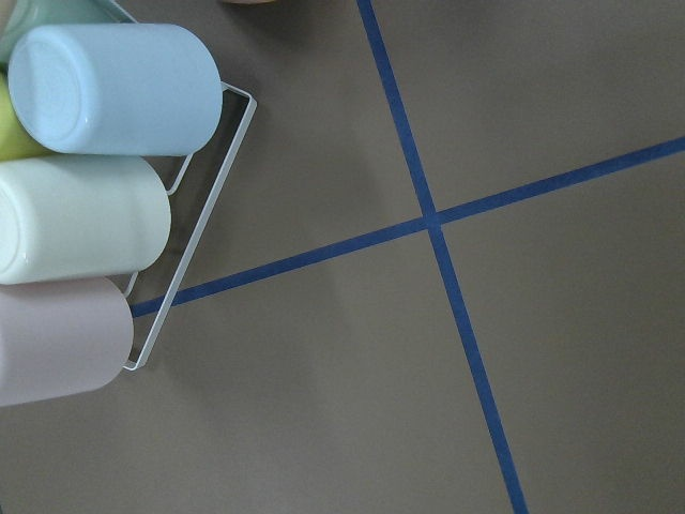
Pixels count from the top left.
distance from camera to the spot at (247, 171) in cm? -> 38
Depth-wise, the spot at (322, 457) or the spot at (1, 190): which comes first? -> spot at (1, 190)
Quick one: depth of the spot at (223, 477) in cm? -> 39
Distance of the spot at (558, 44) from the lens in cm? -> 36
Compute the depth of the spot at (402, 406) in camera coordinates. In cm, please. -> 37
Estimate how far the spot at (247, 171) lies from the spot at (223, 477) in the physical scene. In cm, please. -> 24
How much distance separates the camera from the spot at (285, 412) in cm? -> 38
